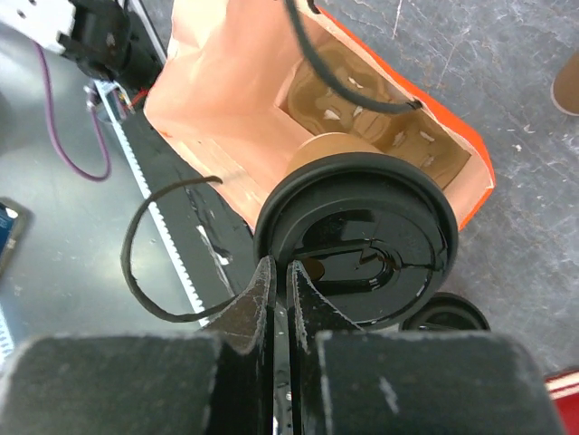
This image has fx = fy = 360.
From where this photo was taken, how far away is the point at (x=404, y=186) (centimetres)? around 14.3 centimeters
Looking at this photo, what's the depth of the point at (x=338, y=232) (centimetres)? around 14.4 centimeters
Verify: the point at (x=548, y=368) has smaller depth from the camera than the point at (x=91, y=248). yes
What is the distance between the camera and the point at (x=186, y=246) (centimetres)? around 52.5 centimeters
